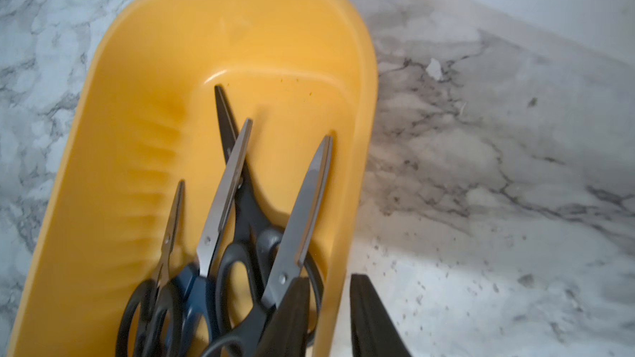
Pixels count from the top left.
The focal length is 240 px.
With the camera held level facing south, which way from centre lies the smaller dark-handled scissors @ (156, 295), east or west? east
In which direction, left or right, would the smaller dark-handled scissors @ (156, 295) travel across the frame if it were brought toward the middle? right
